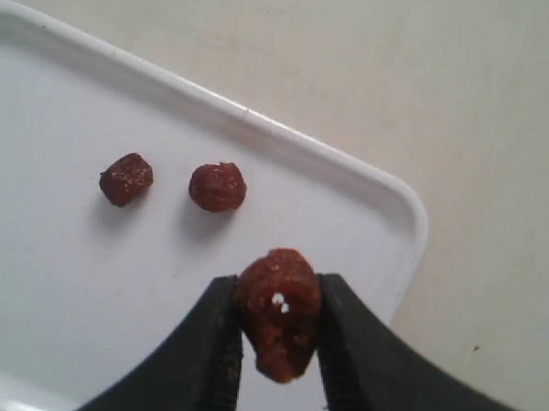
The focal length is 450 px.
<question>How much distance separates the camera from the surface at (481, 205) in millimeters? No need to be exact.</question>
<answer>251</answer>
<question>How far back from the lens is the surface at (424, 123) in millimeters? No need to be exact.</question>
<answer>243</answer>
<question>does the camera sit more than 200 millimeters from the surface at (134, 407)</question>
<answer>no</answer>
